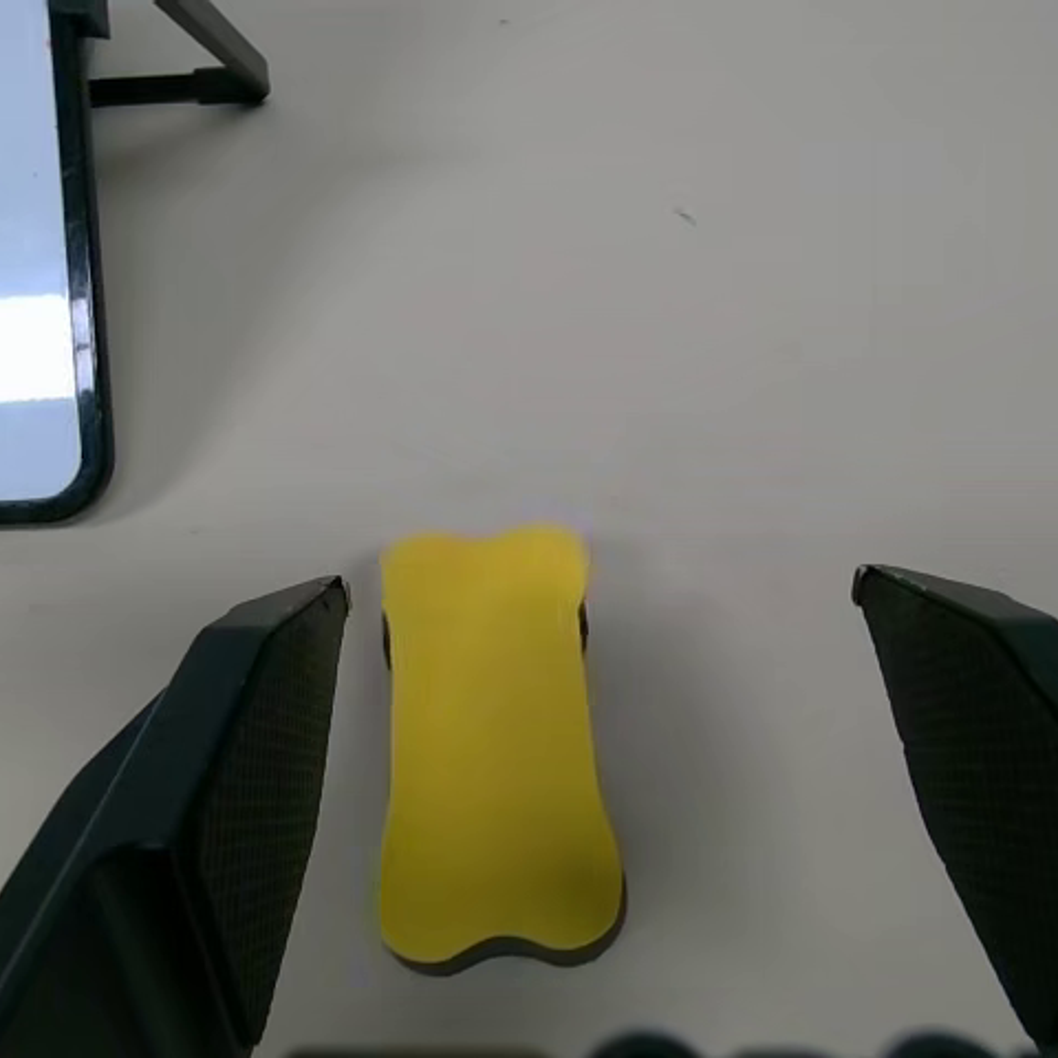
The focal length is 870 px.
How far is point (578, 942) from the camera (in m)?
0.11
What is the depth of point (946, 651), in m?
0.08
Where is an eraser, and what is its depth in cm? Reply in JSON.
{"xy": [488, 752], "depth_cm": 11.6}
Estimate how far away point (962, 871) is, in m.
0.08
